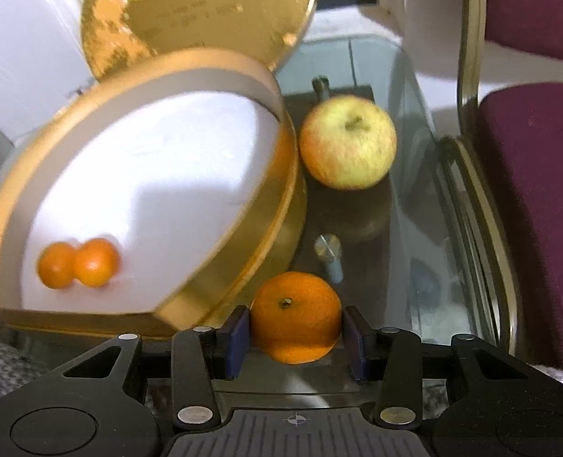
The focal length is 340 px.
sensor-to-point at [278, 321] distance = 13.1 cm
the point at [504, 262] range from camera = 26.1 cm
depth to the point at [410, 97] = 40.4 cm
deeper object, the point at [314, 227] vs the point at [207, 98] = the point at [207, 98]
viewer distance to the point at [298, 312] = 13.1 cm
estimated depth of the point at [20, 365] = 29.7 cm
